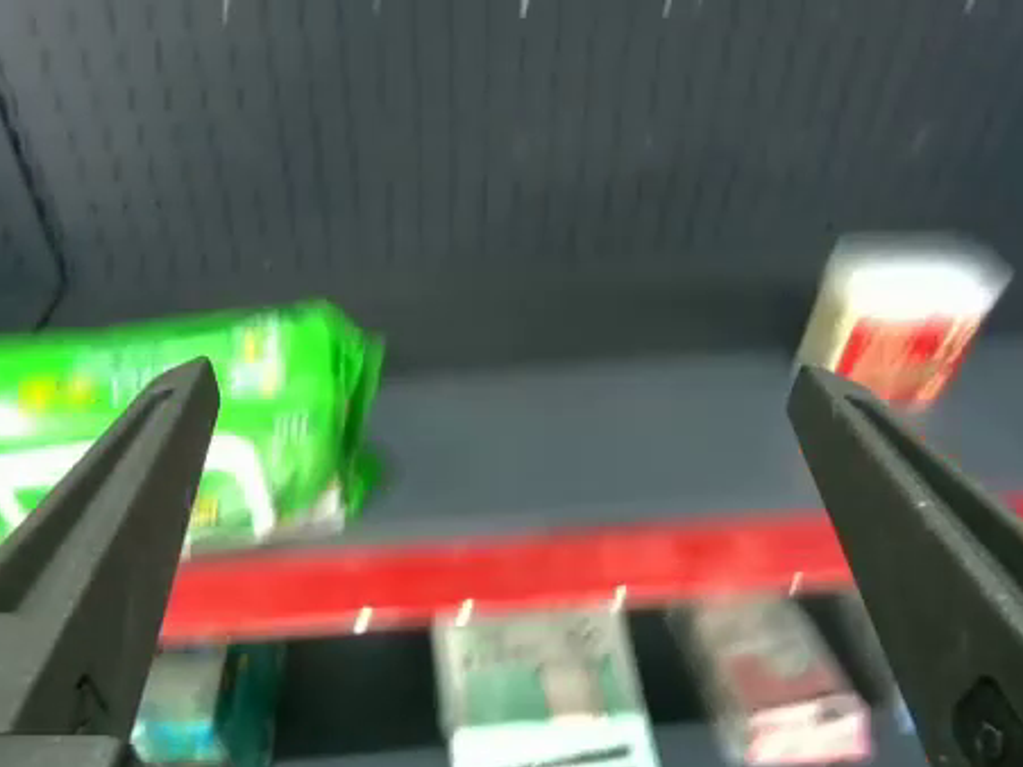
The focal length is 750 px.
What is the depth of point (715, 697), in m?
0.742
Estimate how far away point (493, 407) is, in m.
0.463
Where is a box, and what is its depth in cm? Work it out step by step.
Position in the image: (540, 704)
Edges: (442, 716), (644, 705)
Apparent size = √((644 − 442)² + (716 − 705)²) = 202 px
Physical size ≈ 18.5 cm
Depth = focal length × physical size ÷ apparent size = 750 × 18.5 ÷ 202 = 68.7 cm
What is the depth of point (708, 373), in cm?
47.5
